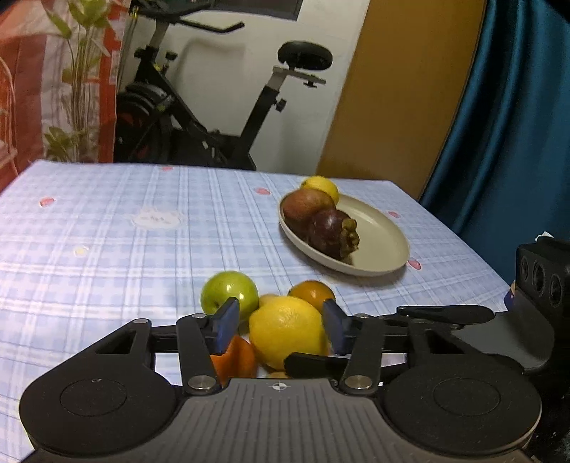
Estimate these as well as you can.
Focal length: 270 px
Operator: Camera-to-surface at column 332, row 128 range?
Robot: 62.9 centimetres.
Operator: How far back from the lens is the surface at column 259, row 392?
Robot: 5.6 centimetres.
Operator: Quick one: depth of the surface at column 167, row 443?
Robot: 3.8 centimetres.
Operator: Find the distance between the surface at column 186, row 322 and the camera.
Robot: 9.5 centimetres.
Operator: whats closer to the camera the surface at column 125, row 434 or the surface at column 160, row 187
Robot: The surface at column 125, row 434.
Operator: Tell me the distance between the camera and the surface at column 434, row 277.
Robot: 34.2 centimetres.
